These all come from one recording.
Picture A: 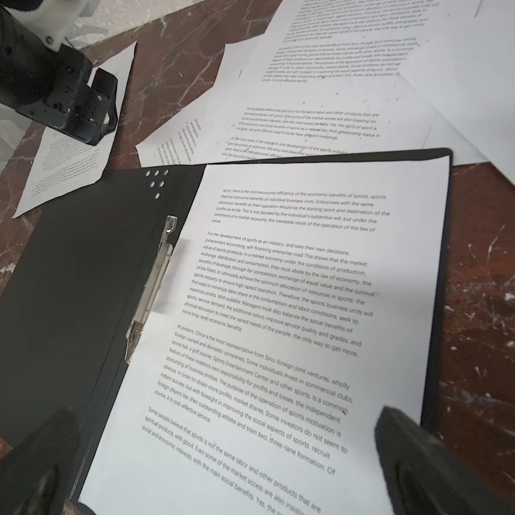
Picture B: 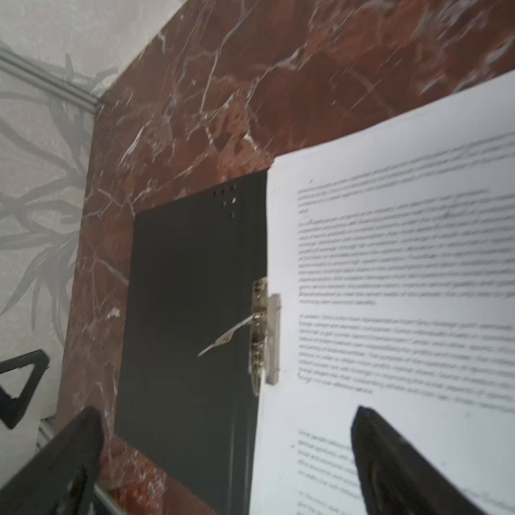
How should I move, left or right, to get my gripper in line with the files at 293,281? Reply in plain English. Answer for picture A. Right for the files at 293,281.
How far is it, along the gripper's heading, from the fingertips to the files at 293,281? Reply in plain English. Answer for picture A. Approximately 13.3 cm.
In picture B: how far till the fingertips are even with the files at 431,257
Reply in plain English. Roughly 10.4 cm.
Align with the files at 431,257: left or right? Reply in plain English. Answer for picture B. Right, as far as I can tell.
